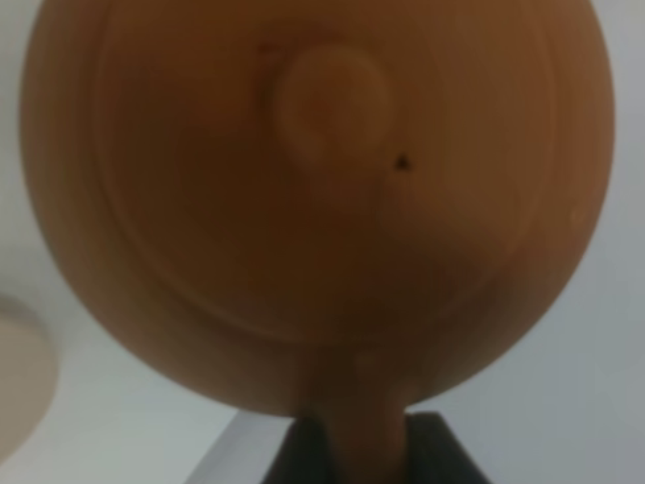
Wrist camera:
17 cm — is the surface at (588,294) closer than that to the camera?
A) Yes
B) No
B
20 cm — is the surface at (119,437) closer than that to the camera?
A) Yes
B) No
B
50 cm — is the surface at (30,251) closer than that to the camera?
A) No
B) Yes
B
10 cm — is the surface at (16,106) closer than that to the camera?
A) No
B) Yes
A
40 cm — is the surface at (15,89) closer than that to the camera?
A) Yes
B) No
A
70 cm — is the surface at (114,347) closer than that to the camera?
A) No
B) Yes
B
